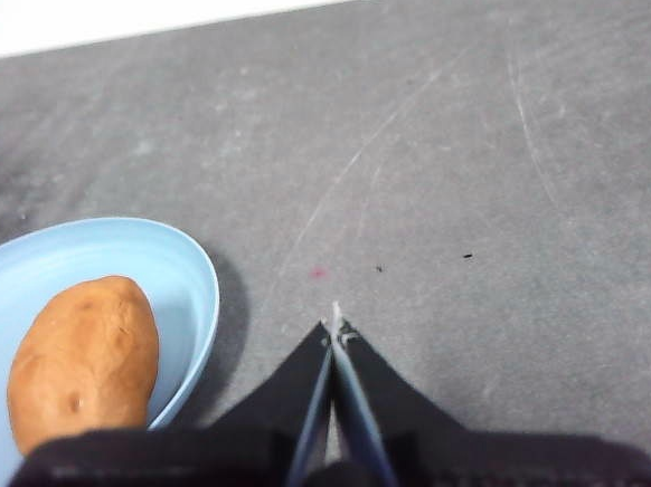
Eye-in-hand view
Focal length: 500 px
Operator: Out of point (418,454) and point (376,35), which one is the farther away?
Robot: Point (376,35).
Operator: what is distance of the plate seen at (181,271) to the camera
Robot: About 30.8 cm.
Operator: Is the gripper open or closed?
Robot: The gripper is closed, with its fingertips together.
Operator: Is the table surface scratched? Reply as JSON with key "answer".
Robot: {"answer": "yes"}
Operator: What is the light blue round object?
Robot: A bowl or plate
